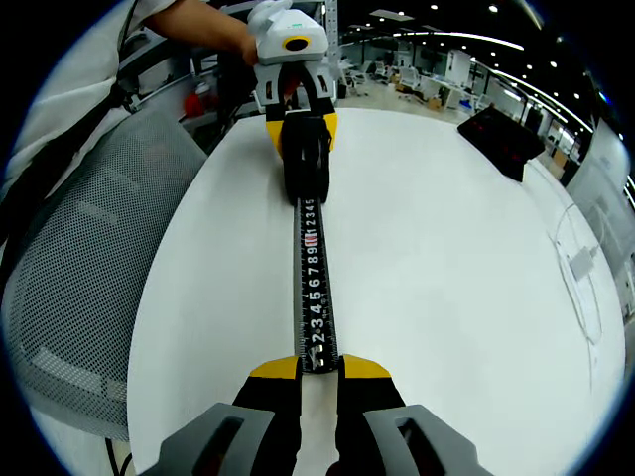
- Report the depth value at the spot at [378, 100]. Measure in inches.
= 107.7
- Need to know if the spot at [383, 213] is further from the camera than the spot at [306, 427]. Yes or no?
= Yes
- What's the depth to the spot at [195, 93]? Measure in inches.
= 27.8
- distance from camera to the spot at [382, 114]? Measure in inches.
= 16.2
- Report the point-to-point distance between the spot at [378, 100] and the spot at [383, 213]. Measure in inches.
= 144.2
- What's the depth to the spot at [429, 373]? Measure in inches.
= 4.6
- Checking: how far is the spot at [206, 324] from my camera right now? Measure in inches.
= 5.5
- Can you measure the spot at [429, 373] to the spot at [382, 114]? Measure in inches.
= 20.4
